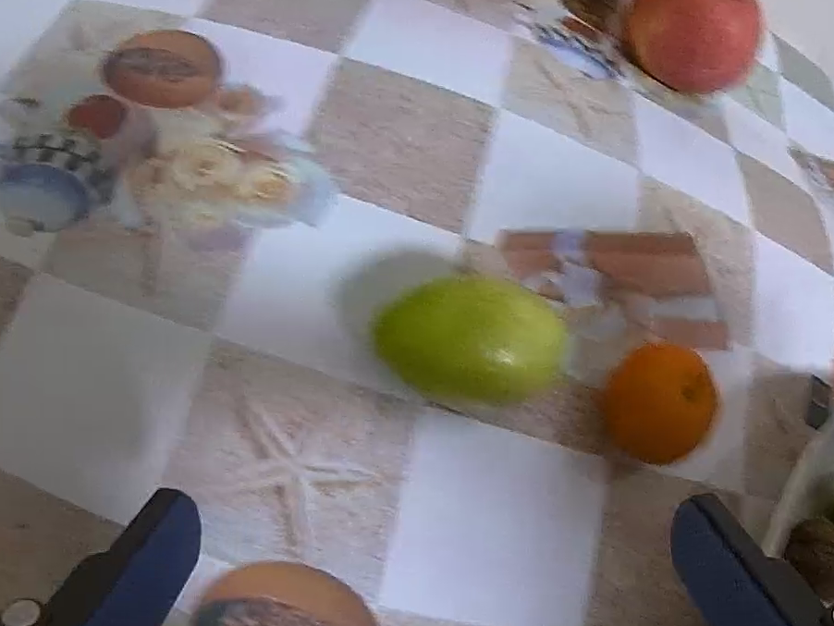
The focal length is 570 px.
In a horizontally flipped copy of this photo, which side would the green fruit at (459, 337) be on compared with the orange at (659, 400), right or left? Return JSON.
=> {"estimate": "right"}
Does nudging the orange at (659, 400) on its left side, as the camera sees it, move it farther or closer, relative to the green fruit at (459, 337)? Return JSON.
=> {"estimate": "farther"}
